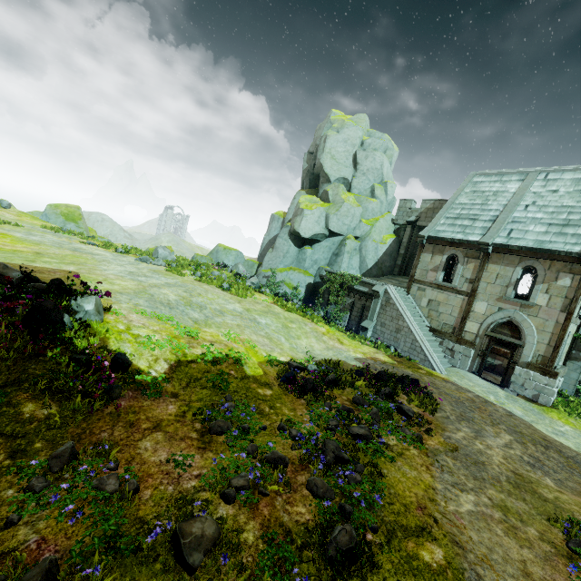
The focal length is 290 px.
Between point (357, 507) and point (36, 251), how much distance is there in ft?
55.4

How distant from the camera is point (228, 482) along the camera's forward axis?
16.2 feet

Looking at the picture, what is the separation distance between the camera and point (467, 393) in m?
13.5

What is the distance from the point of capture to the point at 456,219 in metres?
19.4

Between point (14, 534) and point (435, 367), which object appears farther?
point (435, 367)

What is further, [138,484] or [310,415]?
[310,415]

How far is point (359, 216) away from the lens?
2519cm

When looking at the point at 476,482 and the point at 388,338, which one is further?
the point at 388,338

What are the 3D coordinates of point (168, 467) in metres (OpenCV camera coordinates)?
(-2.14, 3.10, 5.10)

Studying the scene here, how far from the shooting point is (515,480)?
7.46 m

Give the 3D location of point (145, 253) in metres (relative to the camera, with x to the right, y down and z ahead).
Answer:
(-10.73, -2.73, 21.53)

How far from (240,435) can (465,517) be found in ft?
15.7

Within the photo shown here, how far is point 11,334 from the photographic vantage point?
18.8ft

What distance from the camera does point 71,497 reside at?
407cm

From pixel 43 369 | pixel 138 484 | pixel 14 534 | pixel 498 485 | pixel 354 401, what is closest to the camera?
pixel 14 534

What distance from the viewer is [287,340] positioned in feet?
45.7

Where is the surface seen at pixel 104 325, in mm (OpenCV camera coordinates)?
(-4813, 906, 7531)

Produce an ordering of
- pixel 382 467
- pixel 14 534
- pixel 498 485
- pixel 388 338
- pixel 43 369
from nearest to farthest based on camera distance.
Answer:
pixel 14 534, pixel 43 369, pixel 382 467, pixel 498 485, pixel 388 338

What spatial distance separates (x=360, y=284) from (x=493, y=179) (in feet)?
38.9

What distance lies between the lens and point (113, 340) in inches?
283

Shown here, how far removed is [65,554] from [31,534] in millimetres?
547

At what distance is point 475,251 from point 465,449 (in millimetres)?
12936

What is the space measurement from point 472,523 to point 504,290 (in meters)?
14.1
